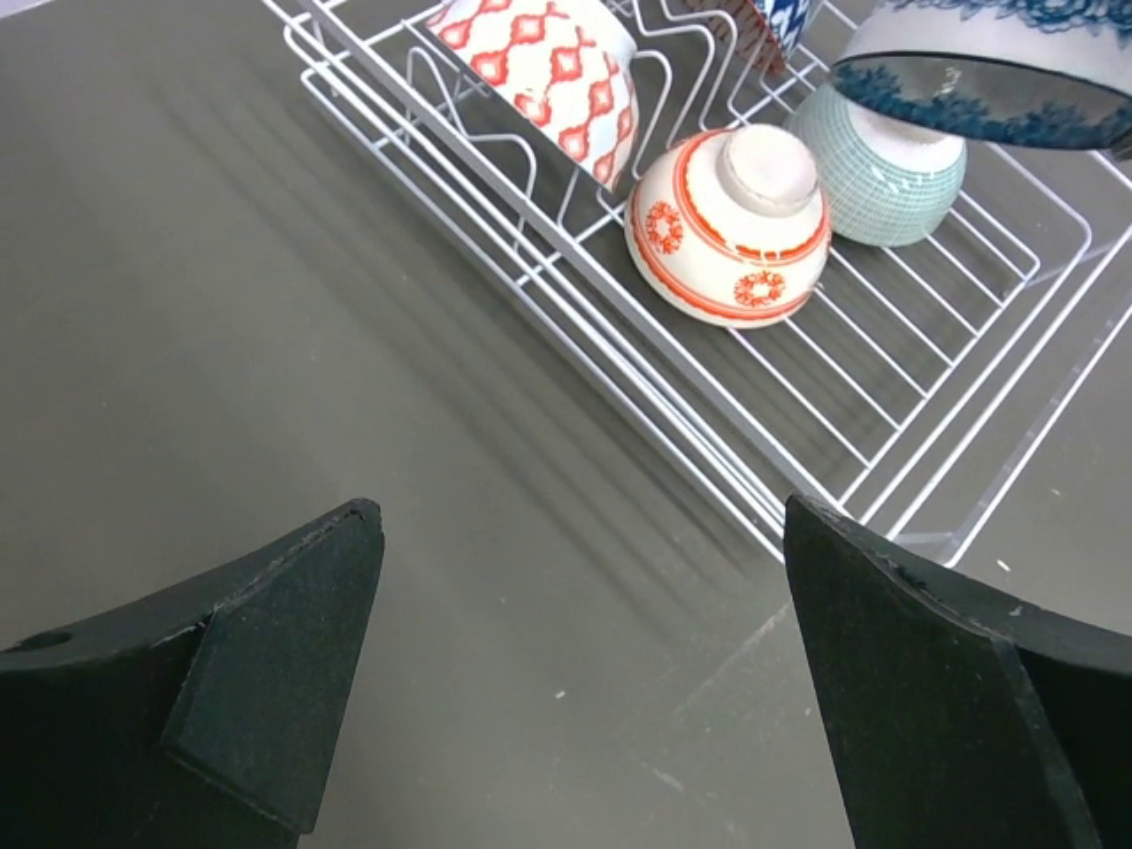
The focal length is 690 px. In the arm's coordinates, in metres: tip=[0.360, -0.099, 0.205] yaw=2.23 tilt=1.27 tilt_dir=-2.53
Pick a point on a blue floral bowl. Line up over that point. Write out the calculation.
Blue floral bowl: at (1032, 57)
Where the gripper would land: (526, 622)
Gap right in the picture ≈ 0.143 m
Gap up in the picture ≈ 0.151 m
Picture right, in the arm's axes = (cos(yaw), sin(yaw)) = (cos(2.23), sin(2.23)) = (-0.612, 0.790)
Picture up, in the arm's axes = (-sin(yaw), cos(yaw)) = (-0.790, -0.612)
Move = gap right · picture right + gap up · picture up = 0.143 · (-0.612, 0.790) + 0.151 · (-0.790, -0.612) = (-0.207, 0.021) m
New position = tip + move = (0.360, -0.099) + (-0.207, 0.021) = (0.153, -0.078) m
Length of the move = √((-0.207)² + 0.021²) = 0.208 m
Lined up already (within 0.02 m)? 0.208 ≥ 0.02, so no
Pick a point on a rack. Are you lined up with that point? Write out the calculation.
Rack: at (858, 402)
Where the gripper would land: (526, 622)
Gap right in the picture ≈ 0.183 m
Gap up in the picture ≈ 0.123 m
Picture right, in the arm's axes = (cos(yaw), sin(yaw)) = (cos(2.23), sin(2.23)) = (-0.612, 0.790)
Picture up, in the arm's axes = (-sin(yaw), cos(yaw)) = (-0.790, -0.612)
Move = gap right · picture right + gap up · picture up = 0.183 · (-0.612, 0.790) + 0.123 · (-0.790, -0.612) = (-0.209, 0.069) m
New position = tip + move = (0.360, -0.099) + (-0.209, 0.069) = (0.151, -0.030) m
Length of the move = √((-0.209)² + 0.069²) = 0.220 m
Lined up (within 0.02 m)? 0.220 ≥ 0.02, so no
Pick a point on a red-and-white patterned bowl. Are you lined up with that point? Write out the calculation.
Red-and-white patterned bowl: at (729, 213)
Where the gripper would land: (526, 622)
Gap right in the picture ≈ 0.086 m
Gap up in the picture ≈ 0.179 m
Picture right, in the arm's axes = (cos(yaw), sin(yaw)) = (cos(2.23), sin(2.23)) = (-0.612, 0.790)
Picture up, in the arm's axes = (-sin(yaw), cos(yaw)) = (-0.790, -0.612)
Move = gap right · picture right + gap up · picture up = 0.086 · (-0.612, 0.790) + 0.179 · (-0.790, -0.612) = (-0.194, -0.042) m
New position = tip + move = (0.360, -0.099) + (-0.194, -0.042) = (0.166, -0.141) m
Length of the move = √((-0.194)² + (-0.042)²) = 0.198 m
Lined up (within 0.02 m)? 0.198 ≥ 0.02, so no
